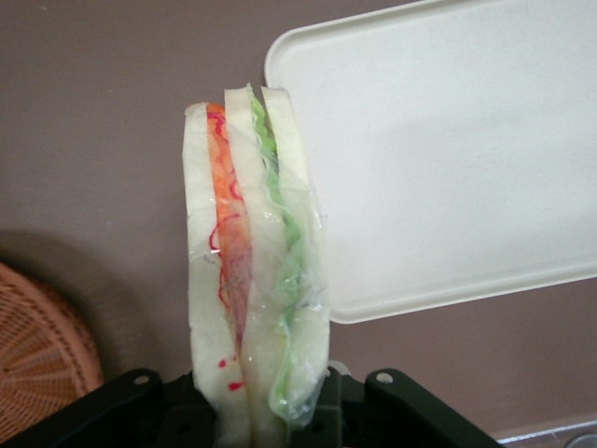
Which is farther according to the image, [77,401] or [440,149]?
[440,149]

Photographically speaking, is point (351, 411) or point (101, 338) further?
point (101, 338)

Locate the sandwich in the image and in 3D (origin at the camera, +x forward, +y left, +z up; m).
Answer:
(254,271), at (0.115, 0.015, -0.013)

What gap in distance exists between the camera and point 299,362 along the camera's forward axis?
106 millimetres

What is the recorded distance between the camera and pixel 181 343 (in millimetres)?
358

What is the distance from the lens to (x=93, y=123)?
332mm

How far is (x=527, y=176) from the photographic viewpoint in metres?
0.329

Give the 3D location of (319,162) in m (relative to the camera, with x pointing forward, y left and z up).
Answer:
(0.330, -0.017, 0.060)

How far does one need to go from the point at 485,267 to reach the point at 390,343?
0.381 feet

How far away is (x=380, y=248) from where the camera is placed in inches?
13.39

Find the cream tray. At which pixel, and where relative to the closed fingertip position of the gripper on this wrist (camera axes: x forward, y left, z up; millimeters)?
(448,158), offset (164, -146, 117)

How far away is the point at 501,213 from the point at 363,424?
0.293 metres

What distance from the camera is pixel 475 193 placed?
13.06 inches

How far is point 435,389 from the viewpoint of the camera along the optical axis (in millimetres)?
360

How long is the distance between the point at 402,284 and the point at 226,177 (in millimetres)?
259

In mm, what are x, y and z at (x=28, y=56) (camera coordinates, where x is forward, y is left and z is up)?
(325, 246, 156)

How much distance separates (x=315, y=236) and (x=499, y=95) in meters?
0.286

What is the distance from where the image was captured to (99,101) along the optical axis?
32.9 cm

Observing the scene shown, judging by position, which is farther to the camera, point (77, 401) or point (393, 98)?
point (393, 98)
